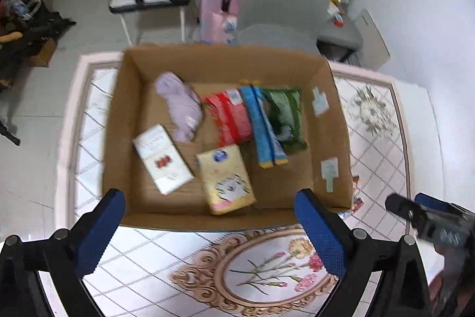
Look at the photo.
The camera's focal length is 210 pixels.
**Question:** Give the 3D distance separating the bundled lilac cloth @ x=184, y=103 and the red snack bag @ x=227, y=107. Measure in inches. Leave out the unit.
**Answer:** 2.9

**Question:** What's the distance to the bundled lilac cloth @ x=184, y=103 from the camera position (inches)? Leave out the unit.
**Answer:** 12.9

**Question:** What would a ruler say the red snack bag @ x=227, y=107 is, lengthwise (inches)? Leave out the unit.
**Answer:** 3.7

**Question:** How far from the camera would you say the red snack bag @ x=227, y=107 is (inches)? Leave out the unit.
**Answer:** 13.6

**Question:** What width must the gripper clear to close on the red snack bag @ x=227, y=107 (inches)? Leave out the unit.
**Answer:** 2.2

